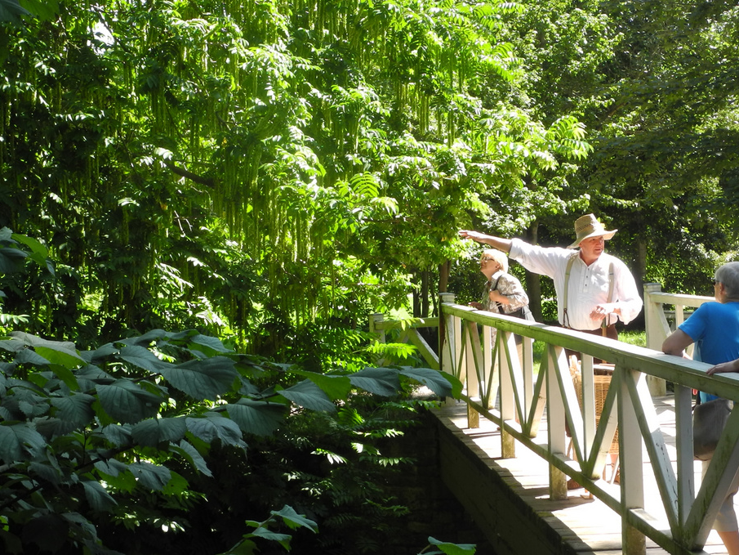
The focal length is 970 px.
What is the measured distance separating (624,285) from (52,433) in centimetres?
546

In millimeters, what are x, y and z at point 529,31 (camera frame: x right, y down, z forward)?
(3358, -5156, 20093)

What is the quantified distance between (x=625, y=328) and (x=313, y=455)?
18.7 m

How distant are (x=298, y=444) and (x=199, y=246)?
2.16 meters

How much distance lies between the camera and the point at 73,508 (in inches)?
76.0

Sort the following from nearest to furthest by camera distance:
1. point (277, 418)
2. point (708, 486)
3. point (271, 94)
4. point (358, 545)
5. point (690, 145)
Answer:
point (277, 418) → point (708, 486) → point (271, 94) → point (358, 545) → point (690, 145)

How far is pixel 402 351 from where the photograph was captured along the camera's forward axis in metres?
8.41

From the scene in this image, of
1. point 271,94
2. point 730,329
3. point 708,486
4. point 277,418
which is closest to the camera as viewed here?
point 277,418

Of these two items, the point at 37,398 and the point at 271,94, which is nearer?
the point at 37,398

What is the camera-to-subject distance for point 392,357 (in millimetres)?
8797

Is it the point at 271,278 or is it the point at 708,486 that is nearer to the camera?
the point at 708,486

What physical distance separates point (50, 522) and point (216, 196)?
663cm

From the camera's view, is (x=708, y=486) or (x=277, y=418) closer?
(x=277, y=418)

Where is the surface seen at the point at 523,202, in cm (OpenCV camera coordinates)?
(297, -146, 1862)

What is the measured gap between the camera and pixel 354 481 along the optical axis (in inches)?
386

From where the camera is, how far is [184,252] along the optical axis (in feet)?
29.3

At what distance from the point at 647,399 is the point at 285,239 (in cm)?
457

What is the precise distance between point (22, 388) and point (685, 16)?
63.7 feet

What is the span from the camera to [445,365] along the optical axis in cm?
1062

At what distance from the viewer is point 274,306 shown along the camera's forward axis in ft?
30.0

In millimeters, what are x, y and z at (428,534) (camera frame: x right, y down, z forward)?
(661, 2868, 10880)

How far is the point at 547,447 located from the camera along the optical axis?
633cm

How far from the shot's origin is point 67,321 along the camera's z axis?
866 centimetres
